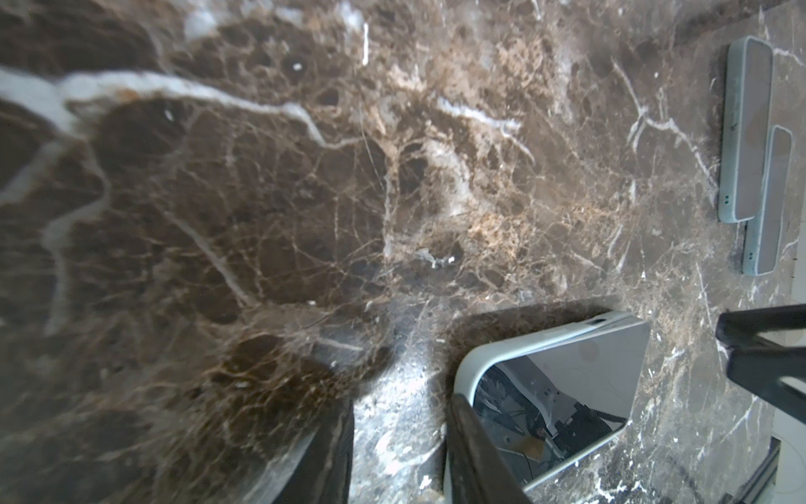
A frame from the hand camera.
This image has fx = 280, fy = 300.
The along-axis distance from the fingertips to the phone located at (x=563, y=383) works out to 1.6 inches.
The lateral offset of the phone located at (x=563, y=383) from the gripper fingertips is 3.4 inches to the right.
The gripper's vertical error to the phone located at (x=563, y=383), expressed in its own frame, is 1.4 inches down.
